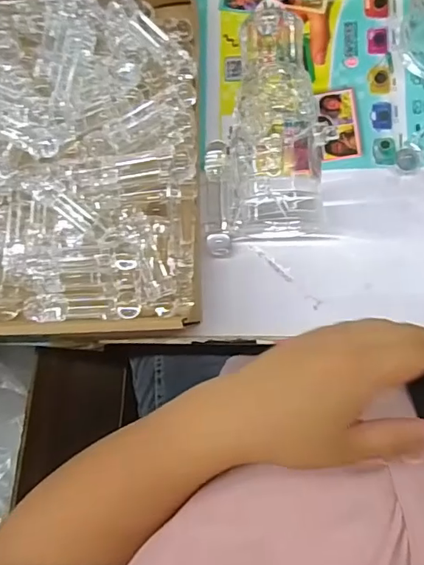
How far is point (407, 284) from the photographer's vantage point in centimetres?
38.7

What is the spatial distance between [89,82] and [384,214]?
10.66 inches

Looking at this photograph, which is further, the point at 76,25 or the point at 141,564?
the point at 76,25

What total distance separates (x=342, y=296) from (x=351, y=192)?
3.54 inches

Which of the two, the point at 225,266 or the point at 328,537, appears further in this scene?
the point at 225,266

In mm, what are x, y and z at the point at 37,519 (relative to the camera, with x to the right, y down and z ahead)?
(-112, 154, 342)

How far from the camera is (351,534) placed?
0.23m

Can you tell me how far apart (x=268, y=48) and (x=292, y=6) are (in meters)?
0.07

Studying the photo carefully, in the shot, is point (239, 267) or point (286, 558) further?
point (239, 267)

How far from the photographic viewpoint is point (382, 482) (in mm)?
259

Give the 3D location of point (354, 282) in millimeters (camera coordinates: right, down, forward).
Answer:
(122, -1, 399)

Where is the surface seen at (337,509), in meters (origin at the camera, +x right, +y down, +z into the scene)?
(0.065, 0.114, 0.248)

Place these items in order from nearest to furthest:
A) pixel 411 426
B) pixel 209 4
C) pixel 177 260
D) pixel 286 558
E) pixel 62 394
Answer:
pixel 286 558, pixel 411 426, pixel 177 260, pixel 209 4, pixel 62 394

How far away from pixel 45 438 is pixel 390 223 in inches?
18.37

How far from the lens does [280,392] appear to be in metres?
0.27

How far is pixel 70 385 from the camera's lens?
641mm

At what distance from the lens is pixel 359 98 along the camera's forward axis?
401 mm

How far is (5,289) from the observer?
0.45 metres

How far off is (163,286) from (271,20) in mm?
233

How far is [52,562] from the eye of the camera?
326mm

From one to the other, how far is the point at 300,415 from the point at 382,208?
21.6cm

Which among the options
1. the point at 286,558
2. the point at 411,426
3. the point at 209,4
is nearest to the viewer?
the point at 286,558

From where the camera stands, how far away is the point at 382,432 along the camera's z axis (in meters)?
0.26
